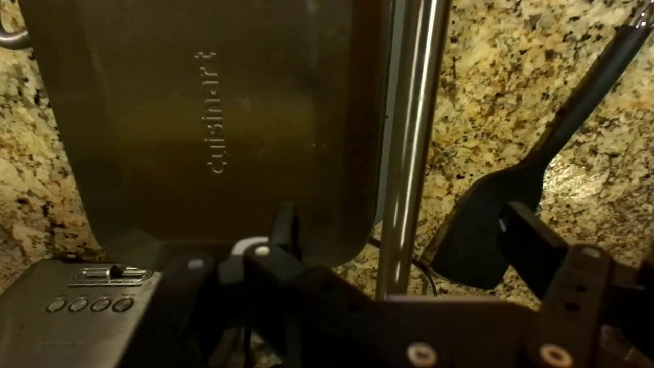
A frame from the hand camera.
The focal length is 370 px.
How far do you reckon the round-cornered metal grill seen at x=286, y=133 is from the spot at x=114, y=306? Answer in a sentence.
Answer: The spot at x=114, y=306 lies at a distance from the round-cornered metal grill seen at x=286, y=133 of about 297 millimeters.
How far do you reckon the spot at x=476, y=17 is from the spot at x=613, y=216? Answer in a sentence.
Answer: The spot at x=613, y=216 lies at a distance from the spot at x=476, y=17 of about 295 millimeters.
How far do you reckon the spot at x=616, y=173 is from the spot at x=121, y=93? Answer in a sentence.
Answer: The spot at x=121, y=93 lies at a distance from the spot at x=616, y=173 of about 487 millimeters.
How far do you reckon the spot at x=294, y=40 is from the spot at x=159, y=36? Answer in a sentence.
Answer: The spot at x=159, y=36 lies at a distance from the spot at x=294, y=40 of about 75 millimeters.
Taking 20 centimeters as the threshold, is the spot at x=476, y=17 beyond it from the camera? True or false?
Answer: True
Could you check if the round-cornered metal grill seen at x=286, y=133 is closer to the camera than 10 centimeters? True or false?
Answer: False
